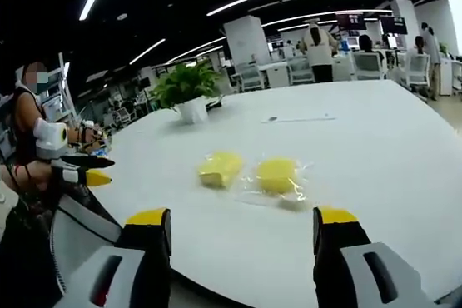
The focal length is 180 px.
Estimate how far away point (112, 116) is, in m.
4.518
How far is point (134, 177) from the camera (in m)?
0.530
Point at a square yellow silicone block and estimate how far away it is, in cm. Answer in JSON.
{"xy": [217, 173], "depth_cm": 37.7}
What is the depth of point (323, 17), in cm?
474.8
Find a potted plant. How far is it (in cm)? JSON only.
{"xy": [180, 91], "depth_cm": 83.2}
